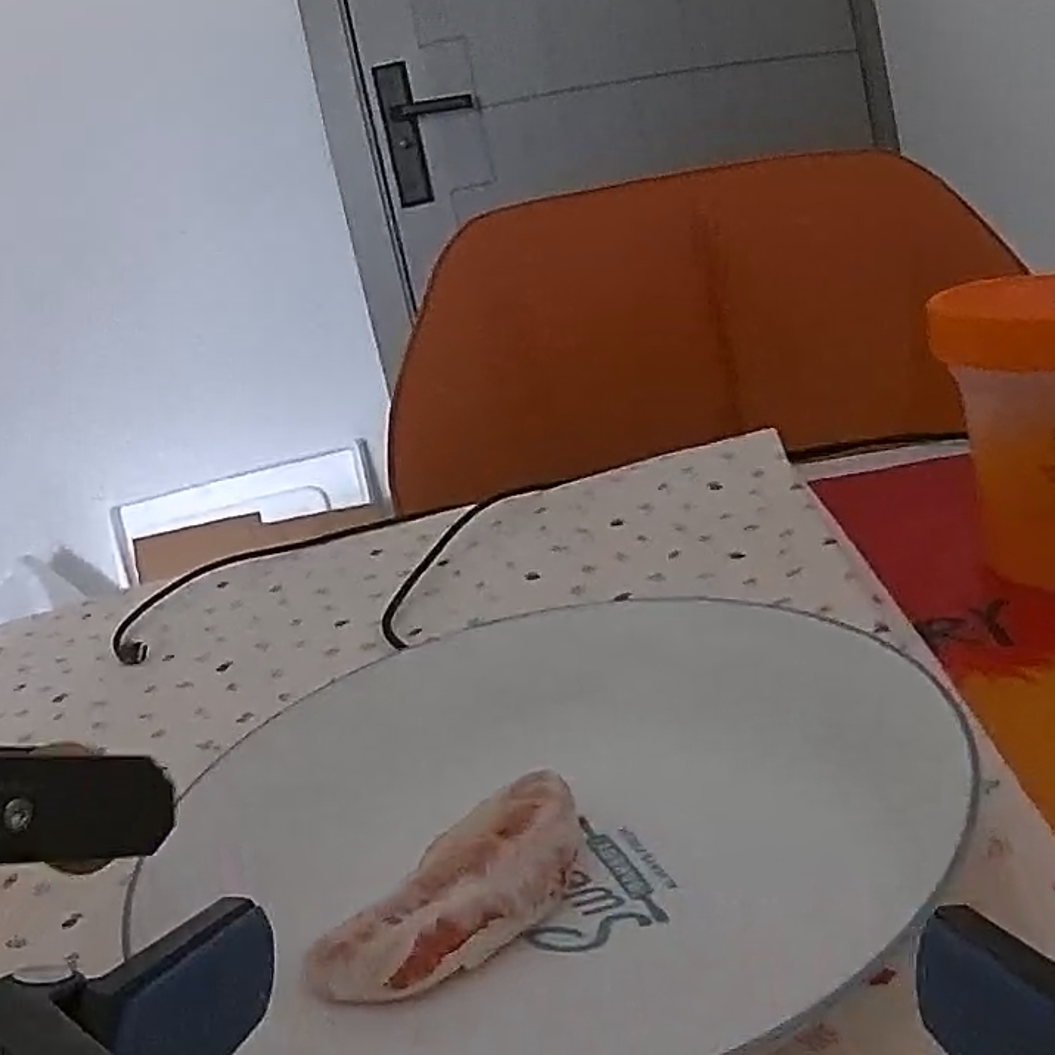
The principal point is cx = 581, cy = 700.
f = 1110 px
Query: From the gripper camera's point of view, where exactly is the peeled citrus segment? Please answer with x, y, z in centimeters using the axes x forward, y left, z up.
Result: [25.4, 3.4, -6.1]
